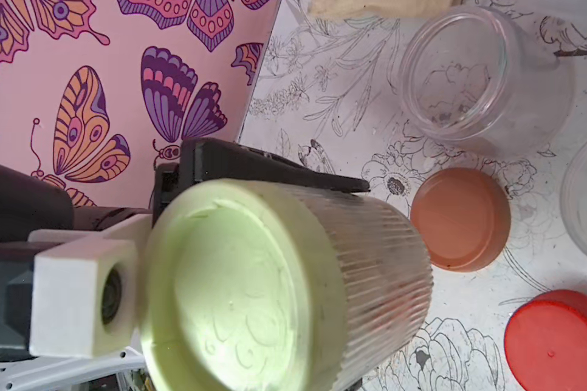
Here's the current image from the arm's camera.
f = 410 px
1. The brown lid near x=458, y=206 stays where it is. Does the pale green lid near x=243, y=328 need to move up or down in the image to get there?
up
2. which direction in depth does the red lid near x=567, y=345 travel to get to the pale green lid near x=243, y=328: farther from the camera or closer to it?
closer
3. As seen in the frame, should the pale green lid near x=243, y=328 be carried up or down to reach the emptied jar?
up
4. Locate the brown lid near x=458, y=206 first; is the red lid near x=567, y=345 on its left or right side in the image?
right
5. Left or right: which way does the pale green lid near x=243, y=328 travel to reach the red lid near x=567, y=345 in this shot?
right
